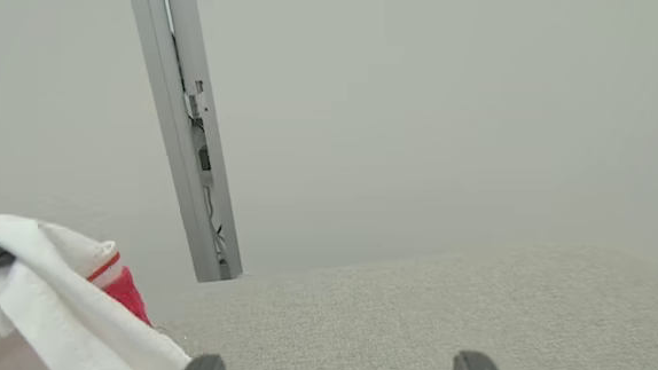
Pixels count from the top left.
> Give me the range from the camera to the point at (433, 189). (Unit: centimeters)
80 centimeters
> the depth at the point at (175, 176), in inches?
30 inches
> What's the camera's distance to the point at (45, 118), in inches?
29 inches
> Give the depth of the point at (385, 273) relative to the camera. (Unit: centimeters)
48 centimeters
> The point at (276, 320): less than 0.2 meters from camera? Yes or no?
No
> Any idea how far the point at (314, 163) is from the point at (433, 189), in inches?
7 inches
